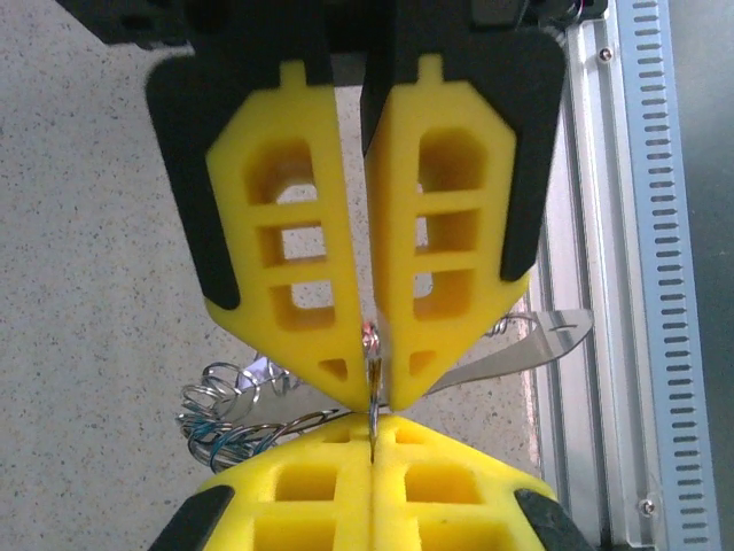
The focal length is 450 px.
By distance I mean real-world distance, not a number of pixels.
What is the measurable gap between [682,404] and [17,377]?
53.0 cm

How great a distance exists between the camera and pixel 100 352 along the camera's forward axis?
0.359 meters

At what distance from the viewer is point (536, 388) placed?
346 millimetres

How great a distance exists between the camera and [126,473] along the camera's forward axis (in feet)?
1.168

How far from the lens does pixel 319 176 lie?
6.7 centimetres

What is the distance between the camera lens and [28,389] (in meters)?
0.361

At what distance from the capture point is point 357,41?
90 mm

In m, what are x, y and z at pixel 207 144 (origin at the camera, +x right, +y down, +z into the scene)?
(-0.023, -0.019, 0.063)

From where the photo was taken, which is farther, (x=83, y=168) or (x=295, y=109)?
(x=83, y=168)

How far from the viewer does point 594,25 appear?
350 mm

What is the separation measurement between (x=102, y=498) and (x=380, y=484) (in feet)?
1.290

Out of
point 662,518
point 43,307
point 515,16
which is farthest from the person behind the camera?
point 43,307

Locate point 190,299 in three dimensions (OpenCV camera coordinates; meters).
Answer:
(-0.141, 0.019, 0.358)

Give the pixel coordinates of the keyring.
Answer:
[372,344]

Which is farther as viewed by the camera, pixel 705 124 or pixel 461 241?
pixel 705 124

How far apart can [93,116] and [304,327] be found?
1.256 feet

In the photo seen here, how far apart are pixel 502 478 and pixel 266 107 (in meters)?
0.063

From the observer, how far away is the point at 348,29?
8.5 centimetres
